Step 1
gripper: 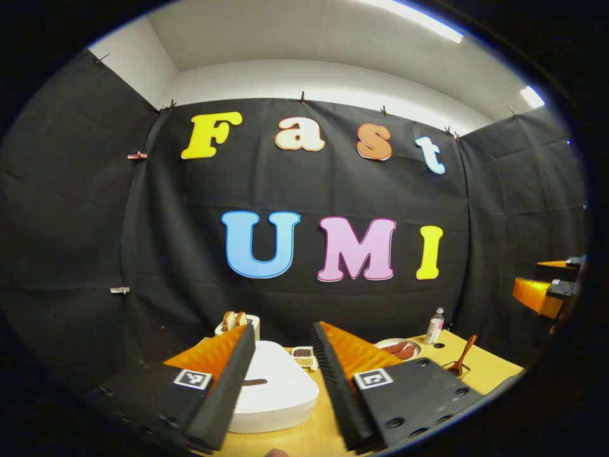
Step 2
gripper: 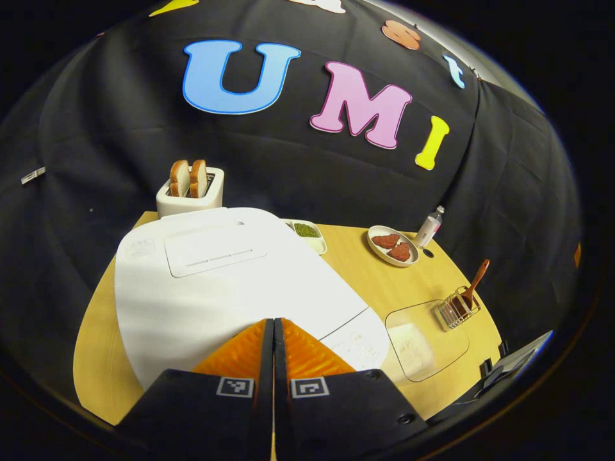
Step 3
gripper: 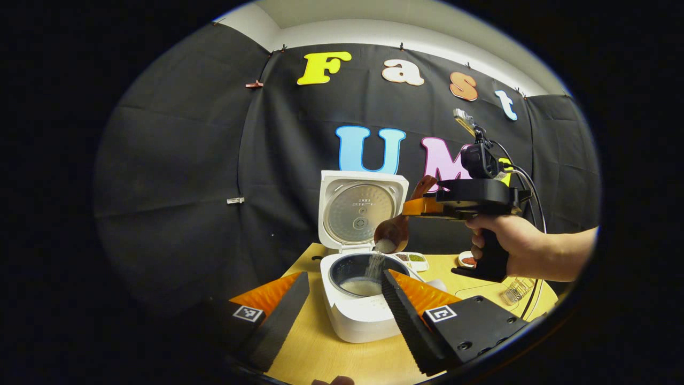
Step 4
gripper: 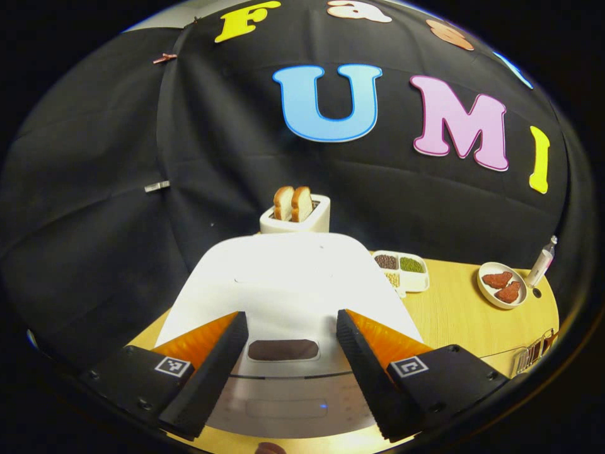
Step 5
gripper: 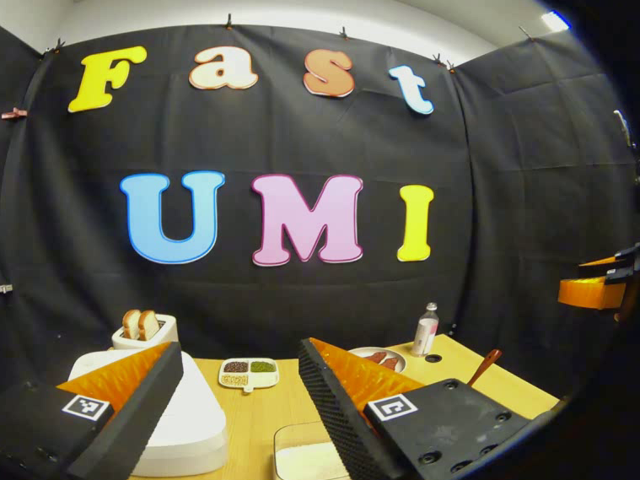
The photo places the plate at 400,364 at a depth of 72 centimetres.
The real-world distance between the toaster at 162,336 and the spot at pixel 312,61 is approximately 111 centimetres.
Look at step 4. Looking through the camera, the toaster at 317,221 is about 43 centimetres away.
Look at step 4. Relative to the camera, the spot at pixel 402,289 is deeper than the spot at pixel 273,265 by 16 centimetres.
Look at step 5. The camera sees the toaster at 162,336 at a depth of 55 centimetres.
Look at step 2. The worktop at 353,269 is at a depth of 52 centimetres.
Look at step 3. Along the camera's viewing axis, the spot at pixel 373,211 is 46 centimetres out.
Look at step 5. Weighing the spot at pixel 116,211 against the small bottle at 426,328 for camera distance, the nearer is the spot at pixel 116,211.
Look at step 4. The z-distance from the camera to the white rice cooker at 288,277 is 22 centimetres.
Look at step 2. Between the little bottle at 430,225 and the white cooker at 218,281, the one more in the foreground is the white cooker.
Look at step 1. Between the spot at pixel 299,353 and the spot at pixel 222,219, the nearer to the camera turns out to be the spot at pixel 299,353.
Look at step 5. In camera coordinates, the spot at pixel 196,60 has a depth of 67 centimetres.
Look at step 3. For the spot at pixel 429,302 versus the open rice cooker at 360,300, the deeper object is the open rice cooker at 360,300.
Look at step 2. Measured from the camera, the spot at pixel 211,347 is 11 centimetres away.
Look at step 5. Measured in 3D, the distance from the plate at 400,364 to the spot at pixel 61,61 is 178 centimetres.
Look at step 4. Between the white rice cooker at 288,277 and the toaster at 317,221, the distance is 23 centimetres.
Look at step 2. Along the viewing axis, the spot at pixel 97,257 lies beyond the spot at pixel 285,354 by 39 centimetres.
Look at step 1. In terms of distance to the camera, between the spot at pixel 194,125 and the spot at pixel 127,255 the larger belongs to the spot at pixel 194,125.
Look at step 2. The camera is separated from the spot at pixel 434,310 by 47 centimetres.
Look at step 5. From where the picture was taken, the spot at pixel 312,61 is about 79 centimetres away.
